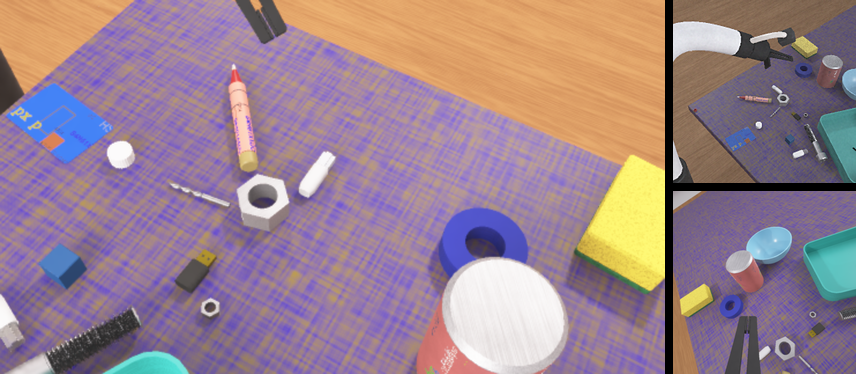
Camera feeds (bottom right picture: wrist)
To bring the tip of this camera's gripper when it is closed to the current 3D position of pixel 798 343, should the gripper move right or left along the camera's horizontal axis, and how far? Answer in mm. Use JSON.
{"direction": "right", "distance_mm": 90}

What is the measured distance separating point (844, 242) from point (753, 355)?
16.30 inches

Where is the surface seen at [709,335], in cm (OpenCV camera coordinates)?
(-15.5, 15.0, 33.4)

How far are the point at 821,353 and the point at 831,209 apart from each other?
0.486m

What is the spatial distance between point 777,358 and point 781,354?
26mm

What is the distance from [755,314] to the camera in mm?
332

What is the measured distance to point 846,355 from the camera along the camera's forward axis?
24.4cm

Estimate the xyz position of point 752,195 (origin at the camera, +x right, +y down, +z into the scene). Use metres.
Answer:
(-0.073, -0.521, 0.734)

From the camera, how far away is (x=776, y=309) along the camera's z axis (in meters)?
0.325

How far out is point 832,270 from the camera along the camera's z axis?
34.0 cm

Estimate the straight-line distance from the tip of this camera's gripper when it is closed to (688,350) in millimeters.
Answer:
1221

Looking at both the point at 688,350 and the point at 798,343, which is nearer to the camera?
the point at 798,343

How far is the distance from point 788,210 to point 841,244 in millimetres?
298

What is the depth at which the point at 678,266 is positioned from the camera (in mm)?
557

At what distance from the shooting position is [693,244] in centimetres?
62.8

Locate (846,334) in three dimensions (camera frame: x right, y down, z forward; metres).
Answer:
(0.166, 0.105, 0.261)

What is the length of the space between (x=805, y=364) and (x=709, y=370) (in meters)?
0.223

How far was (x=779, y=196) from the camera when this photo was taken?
63.4cm

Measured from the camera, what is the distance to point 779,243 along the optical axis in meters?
0.437

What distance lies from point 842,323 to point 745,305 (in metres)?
0.237

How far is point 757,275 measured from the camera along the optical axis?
1.081 feet
